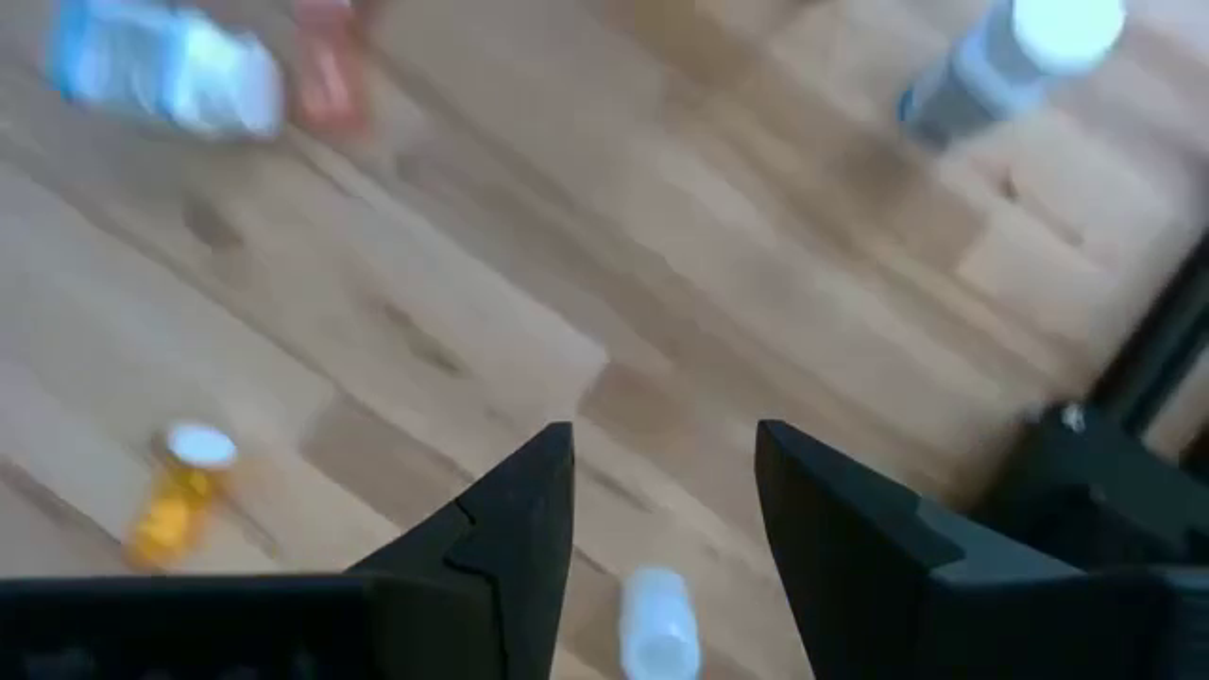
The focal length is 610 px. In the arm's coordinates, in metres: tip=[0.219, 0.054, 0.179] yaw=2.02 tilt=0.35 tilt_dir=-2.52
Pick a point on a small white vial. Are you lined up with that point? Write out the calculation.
Small white vial: at (658, 620)
Going straight down, the gripper lands at: (664, 375)
Offset right in the image ≈ -0.002 m
Offset up in the image ≈ -0.094 m
Image right, in the arm's axes = (cos(yaw), sin(yaw)) = (cos(2.02), sin(2.02)) = (-0.434, 0.901)
Image up, in the arm's axes = (-sin(yaw), cos(yaw)) = (-0.901, -0.434)
Move = offset right · image right + offset up · image up = -0.002 · (-0.434, 0.901) + (-0.094) · (-0.901, -0.434) = (0.086, 0.039) m
Goal = tip + move = (0.219, 0.054) + (0.086, 0.039) = (0.305, 0.093) m
Distance to move = √(0.086² + 0.039²) = 0.094 m
Lined up (within 0.02 m)? 0.094 ≥ 0.02, so no
